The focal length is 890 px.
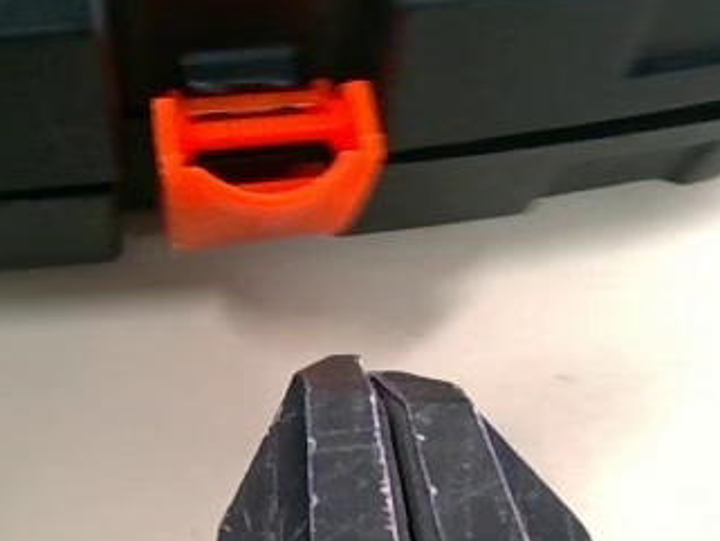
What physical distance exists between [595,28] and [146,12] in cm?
5.9

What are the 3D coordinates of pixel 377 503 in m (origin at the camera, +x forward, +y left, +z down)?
(0.067, -0.001, 0.018)

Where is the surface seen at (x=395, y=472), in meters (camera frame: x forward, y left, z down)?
(0.072, -0.003, 0.016)

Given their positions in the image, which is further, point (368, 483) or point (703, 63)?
point (703, 63)

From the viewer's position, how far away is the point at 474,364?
153mm

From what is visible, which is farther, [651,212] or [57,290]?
[651,212]

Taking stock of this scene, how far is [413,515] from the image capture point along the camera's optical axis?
0.069 metres

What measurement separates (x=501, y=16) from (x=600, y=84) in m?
0.025

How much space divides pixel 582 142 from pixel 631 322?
0.035 metres

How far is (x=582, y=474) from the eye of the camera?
14.6cm

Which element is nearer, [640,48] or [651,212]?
[640,48]

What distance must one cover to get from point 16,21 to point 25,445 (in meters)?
0.062

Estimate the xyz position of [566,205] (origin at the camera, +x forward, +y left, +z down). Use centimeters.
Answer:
(17.4, -3.9, -1.2)

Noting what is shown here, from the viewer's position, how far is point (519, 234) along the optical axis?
0.553 ft

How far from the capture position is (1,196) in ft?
0.415

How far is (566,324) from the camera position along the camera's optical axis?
16.0cm

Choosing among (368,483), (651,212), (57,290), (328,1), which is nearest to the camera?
(368,483)

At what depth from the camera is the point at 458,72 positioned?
12.6 centimetres

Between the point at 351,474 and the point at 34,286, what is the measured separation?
93mm

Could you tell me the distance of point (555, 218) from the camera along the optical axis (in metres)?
0.172

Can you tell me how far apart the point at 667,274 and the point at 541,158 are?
3.8 centimetres

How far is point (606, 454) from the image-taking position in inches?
5.84

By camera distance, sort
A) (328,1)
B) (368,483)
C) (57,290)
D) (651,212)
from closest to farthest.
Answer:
(368,483) < (328,1) < (57,290) < (651,212)
